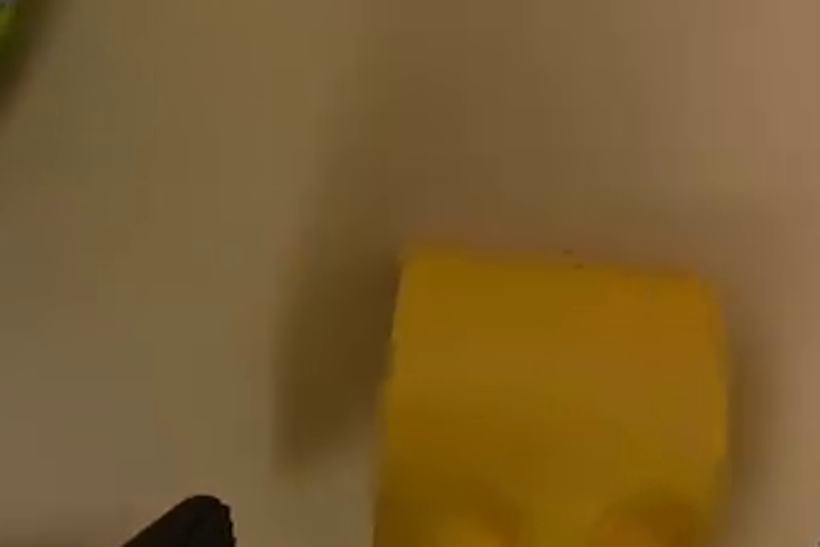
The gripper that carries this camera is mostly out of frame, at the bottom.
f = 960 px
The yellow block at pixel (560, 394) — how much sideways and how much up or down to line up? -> 0.3 cm to the right, 1.9 cm up
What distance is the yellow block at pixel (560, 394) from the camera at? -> 8.6 cm
